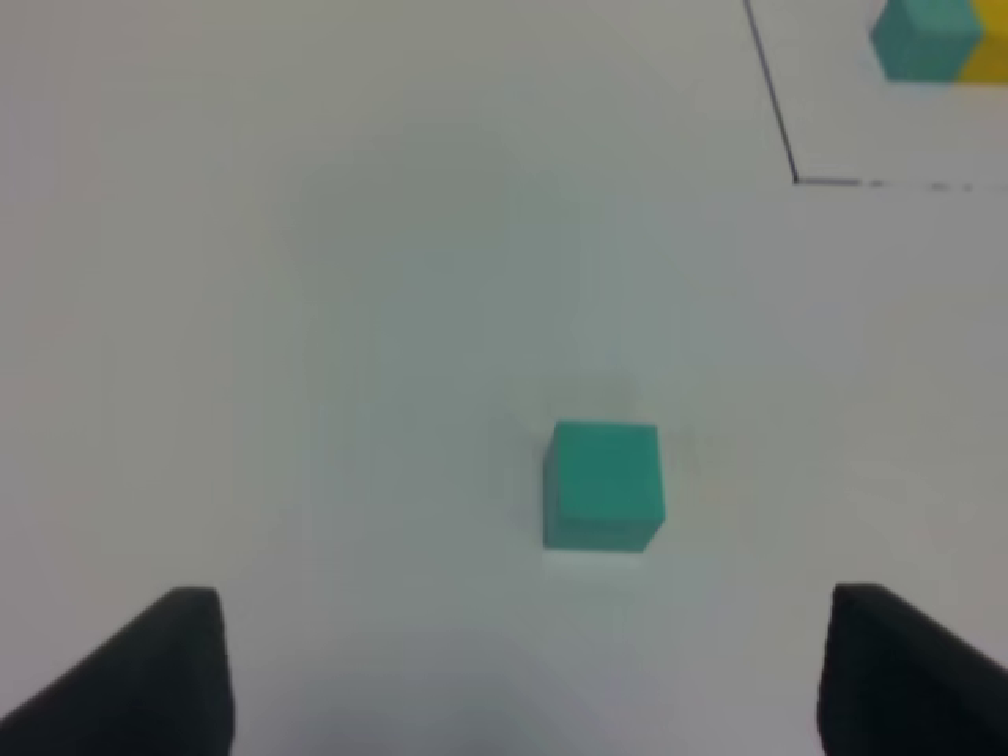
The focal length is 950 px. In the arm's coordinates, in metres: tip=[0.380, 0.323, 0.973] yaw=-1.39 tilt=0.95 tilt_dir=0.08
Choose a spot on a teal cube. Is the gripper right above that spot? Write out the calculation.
Teal cube: pixel (604, 500)
Where the gripper would land: below the picture
Offset right in the picture ≈ 0.059 m
Offset up in the picture ≈ 0.106 m
Picture right, in the arm's axes = (cos(yaw), sin(yaw)) = (cos(-1.39), sin(-1.39)) = (0.180, -0.984)
Picture up, in the arm's axes = (-sin(yaw), cos(yaw)) = (0.984, 0.180)
Move = offset right × picture right + offset up × picture up = 0.059 × (0.180, -0.984) + 0.106 × (0.984, 0.180) = (0.115, -0.039) m
Target = tip + move = (0.380, 0.323) + (0.115, -0.039) = (0.495, 0.284) m
Length of the move = √(0.115² + (-0.039)²) = 0.121 m
Lined up (within 0.02 m)? 0.121 ≥ 0.02, so no
